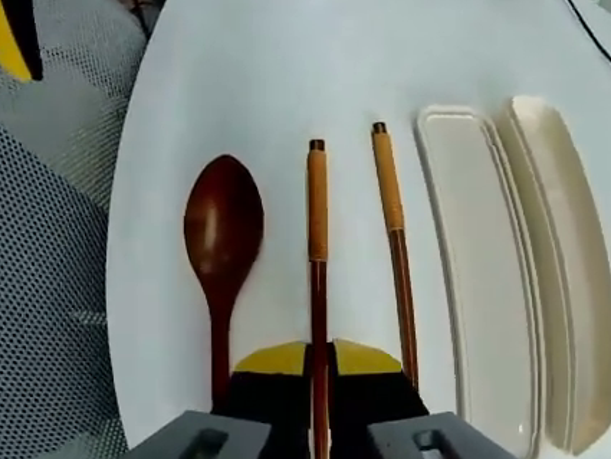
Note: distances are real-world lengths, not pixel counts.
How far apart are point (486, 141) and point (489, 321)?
0.362ft

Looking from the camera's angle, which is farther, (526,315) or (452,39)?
(452,39)

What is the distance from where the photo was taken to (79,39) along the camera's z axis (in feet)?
0.47

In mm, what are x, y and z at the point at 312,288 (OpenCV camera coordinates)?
(3, 27, 139)

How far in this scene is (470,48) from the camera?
0.623ft

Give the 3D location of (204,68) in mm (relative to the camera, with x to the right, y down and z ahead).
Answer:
(-71, -111, 182)

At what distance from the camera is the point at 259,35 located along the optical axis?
190mm

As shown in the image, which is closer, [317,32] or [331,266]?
[331,266]

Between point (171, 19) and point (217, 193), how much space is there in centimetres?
19.5

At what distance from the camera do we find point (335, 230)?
0.15 meters

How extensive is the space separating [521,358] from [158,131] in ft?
0.83

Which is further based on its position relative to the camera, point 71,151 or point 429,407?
point 71,151

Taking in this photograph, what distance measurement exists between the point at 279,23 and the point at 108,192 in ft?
0.58

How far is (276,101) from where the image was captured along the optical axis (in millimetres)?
172

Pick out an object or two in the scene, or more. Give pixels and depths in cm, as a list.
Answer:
- open cutlery case (485,259): 14.3 cm
- white counter (311,29): 19.2 cm

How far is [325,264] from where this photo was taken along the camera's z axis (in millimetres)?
144

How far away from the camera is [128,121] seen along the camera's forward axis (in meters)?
0.17

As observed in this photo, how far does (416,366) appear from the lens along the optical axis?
0.430 ft
